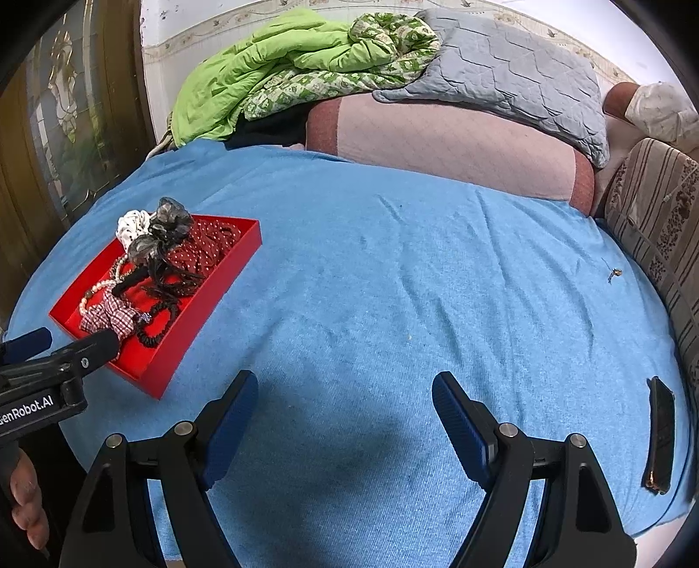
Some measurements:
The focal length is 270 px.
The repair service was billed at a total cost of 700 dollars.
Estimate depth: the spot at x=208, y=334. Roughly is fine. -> The camera sees the spot at x=208, y=334 at a depth of 9 inches.
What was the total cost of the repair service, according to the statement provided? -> The total cost of the repair service was 700 dollars.
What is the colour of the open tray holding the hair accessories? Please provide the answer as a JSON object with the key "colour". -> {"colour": "red"}
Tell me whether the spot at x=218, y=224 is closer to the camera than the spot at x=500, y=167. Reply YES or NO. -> YES
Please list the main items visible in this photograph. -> Tray, hair accessories, phone, blue cloth, quilts, cushions
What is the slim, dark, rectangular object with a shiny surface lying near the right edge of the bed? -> A mobile phone
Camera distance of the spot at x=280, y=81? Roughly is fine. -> The distance from the camera to the spot at x=280, y=81 comes out to 21 inches.
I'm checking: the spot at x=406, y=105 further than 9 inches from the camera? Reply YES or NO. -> YES
